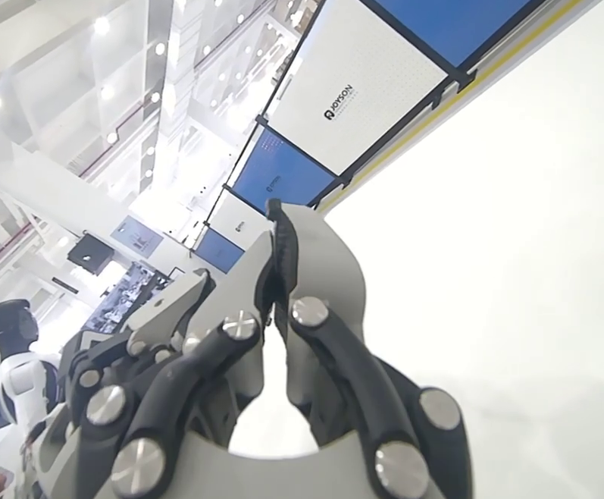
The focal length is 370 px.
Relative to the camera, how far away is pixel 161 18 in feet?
23.945

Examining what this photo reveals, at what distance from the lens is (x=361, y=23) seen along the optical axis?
2205 millimetres

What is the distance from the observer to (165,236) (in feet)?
18.907

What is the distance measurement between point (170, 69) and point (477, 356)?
9.366 m

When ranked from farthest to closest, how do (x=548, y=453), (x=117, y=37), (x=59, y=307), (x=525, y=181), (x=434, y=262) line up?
(x=59, y=307)
(x=117, y=37)
(x=434, y=262)
(x=525, y=181)
(x=548, y=453)

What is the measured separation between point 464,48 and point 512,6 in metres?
0.289

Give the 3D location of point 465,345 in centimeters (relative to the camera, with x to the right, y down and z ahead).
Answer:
(10.8, 6.3, 23.6)

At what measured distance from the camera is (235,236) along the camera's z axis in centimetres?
499.4

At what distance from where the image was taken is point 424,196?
0.412 m

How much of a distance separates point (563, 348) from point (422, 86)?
2601mm

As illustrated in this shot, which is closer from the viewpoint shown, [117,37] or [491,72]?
[491,72]

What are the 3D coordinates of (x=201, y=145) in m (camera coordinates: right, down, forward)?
(-2.485, -2.640, 8.359)

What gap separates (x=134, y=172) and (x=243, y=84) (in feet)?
11.622

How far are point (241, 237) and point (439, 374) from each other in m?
4.825

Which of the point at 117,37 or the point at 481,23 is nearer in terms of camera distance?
the point at 481,23

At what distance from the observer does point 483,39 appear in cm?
205.1

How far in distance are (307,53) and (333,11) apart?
34.9 cm

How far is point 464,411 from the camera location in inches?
8.20

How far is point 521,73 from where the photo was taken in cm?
38.2

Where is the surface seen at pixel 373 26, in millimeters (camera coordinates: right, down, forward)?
(471, -1454, 2192)

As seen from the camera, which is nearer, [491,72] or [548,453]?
[548,453]

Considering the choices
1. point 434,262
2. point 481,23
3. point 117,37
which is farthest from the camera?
point 117,37

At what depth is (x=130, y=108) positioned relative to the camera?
808.5 cm
